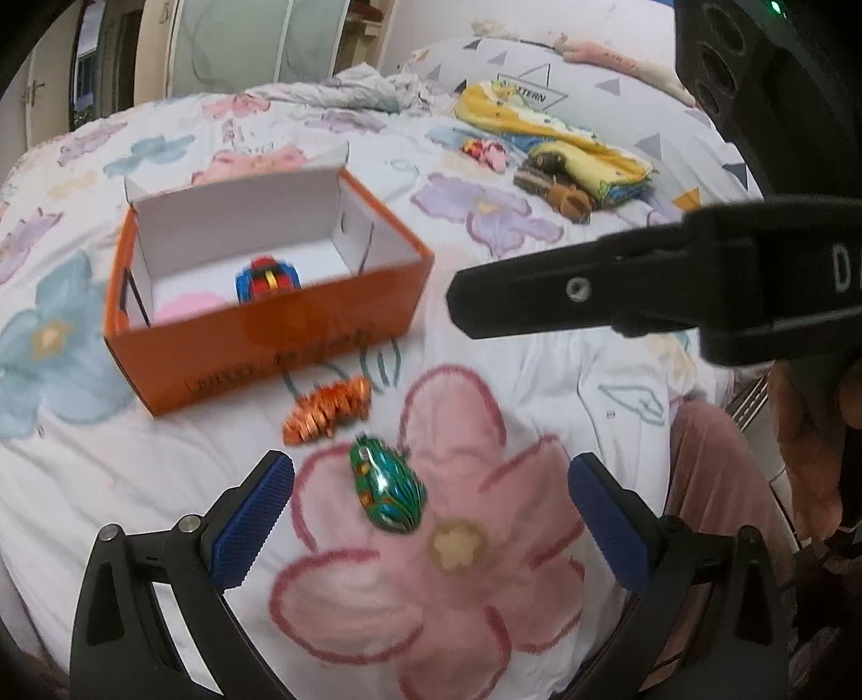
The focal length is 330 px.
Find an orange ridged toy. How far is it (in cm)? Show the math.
Position in the image: (329, 410)
Endpoints: (318, 387), (334, 434)
Span in the image = sqrt((334 - 318)**2 + (434 - 387)**2) = 50 px
True span ~ 3.4 cm
Distance = focal length * true span / span in the image = 330 * 3.4 / 50 = 22.4 cm
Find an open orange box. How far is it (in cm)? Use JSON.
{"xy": [270, 334], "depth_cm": 19.0}
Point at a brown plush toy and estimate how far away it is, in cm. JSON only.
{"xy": [561, 189], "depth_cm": 59.6}
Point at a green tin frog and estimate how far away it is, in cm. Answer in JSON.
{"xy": [386, 488], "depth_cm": 19.2}
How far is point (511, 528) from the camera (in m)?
0.213
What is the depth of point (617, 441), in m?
0.260
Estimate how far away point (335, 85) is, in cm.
80.3
